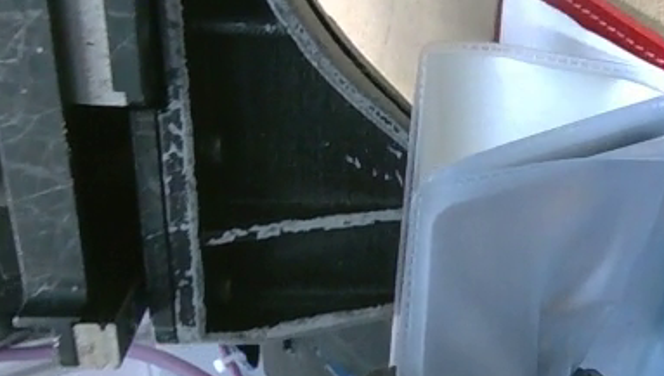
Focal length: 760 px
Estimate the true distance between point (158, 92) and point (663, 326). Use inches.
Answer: distance from point (158, 92) to point (663, 326) is roughly 4.4 in
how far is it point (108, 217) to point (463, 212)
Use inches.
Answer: Going straight from point (108, 217) to point (463, 212) covers 2.5 in.
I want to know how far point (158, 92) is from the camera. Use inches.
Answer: The picture puts point (158, 92) at a depth of 5.4 in.
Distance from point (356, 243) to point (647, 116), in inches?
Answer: The direct distance between point (647, 116) and point (356, 243) works out to 2.7 in.
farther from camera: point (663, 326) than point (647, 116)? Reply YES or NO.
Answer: YES
